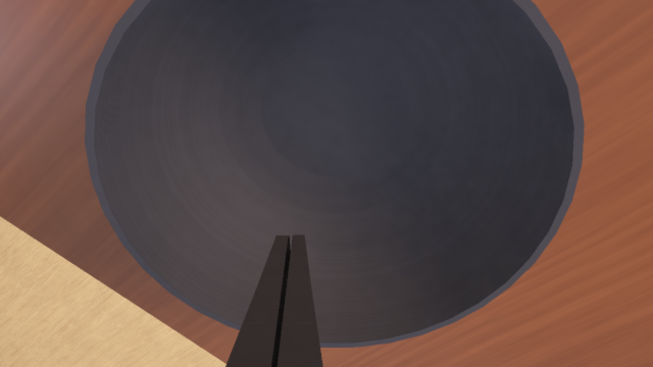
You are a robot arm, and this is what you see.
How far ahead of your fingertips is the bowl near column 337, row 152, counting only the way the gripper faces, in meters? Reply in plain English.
Looks like 0.114 metres.
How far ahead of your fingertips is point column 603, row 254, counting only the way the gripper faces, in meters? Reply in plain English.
Looks like 0.115 metres.
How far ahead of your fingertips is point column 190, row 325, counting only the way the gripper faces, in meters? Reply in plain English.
Looks like 0.120 metres.
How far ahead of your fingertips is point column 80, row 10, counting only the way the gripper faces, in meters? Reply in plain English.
Looks like 0.120 metres.
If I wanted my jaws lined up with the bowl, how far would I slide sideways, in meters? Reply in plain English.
Roughly 0.012 metres to the right for the bowl.
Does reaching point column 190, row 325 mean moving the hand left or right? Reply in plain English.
For point column 190, row 325, it's left.
